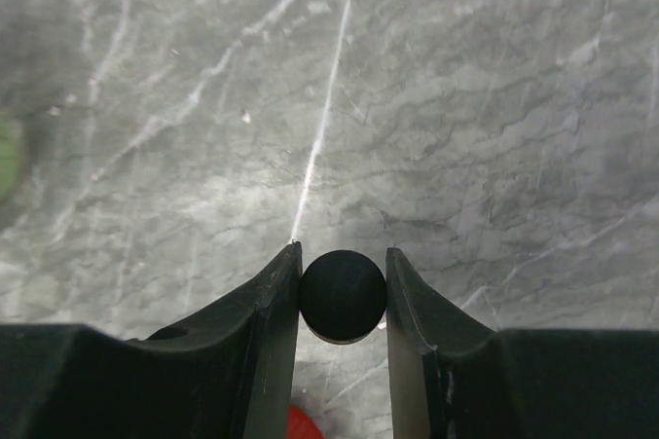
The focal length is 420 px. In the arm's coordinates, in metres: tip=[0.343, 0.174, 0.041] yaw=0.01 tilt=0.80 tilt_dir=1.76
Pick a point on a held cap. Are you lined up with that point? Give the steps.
Held cap: at (343, 298)
Spot straight below the gripper: (344, 256)
Gap right in the image ≈ 0.003 m
Gap up in the image ≈ -0.010 m
Image right, in the arm's axes = (cos(yaw), sin(yaw)) = (cos(0.01), sin(0.01)) = (1.000, 0.010)
Image up, in the arm's axes = (-sin(yaw), cos(yaw)) = (-0.010, 1.000)
Move = gap right * image right + gap up * image up = 0.003 * (1.000, 0.010) + (-0.010) * (-0.010, 1.000) = (0.003, -0.010) m
New position = tip + move = (0.343, 0.174) + (0.003, -0.010) = (0.346, 0.164) m
Length of the move = sqrt(0.003^2 + (-0.010)^2) = 0.010 m
Lined up (within 0.02 m)? 0.010 < 0.02, so yes
